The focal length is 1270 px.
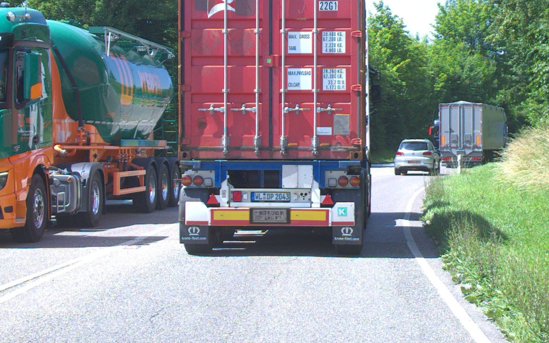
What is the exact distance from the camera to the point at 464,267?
14.0 meters

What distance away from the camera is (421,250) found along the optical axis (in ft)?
57.5

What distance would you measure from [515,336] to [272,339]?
74.6 inches

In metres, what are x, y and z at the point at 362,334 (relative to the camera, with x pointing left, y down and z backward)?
(-0.69, 1.27, -9.91)

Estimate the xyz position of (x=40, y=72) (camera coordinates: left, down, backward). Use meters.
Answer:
(3.52, -1.48, -19.13)

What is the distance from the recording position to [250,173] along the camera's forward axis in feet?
56.2

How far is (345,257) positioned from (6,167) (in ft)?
18.4

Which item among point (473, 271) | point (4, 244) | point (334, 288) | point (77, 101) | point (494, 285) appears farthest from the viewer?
point (77, 101)

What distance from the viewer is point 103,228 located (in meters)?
22.2

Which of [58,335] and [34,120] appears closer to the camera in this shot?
[58,335]

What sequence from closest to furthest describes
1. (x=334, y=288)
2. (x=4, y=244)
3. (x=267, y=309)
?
(x=267, y=309)
(x=334, y=288)
(x=4, y=244)

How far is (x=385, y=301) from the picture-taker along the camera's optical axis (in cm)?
1193

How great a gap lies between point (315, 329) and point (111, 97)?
48.7 ft

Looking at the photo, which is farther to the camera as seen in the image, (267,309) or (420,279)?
(420,279)

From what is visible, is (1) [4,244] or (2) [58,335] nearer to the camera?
(2) [58,335]

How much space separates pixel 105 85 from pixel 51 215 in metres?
5.14

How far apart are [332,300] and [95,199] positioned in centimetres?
1106

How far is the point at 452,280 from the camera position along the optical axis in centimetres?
1381

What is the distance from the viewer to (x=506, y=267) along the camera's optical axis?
12.0 m

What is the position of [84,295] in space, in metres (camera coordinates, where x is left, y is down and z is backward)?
(1.85, 1.20, -12.36)

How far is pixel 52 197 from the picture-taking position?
1956 centimetres

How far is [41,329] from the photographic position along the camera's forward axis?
1012 centimetres

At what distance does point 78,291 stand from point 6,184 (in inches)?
258
